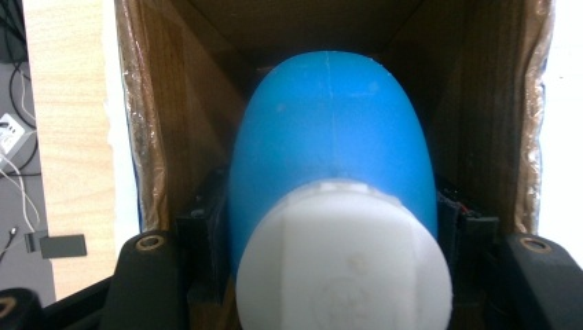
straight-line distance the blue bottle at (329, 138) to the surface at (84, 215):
30 centimeters.
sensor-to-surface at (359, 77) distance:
7 centimeters.
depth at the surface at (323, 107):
7 centimeters.
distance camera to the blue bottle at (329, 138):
7 centimeters.
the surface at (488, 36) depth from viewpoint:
8 centimeters.
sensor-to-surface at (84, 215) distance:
28 centimeters.
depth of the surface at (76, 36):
26 centimeters.
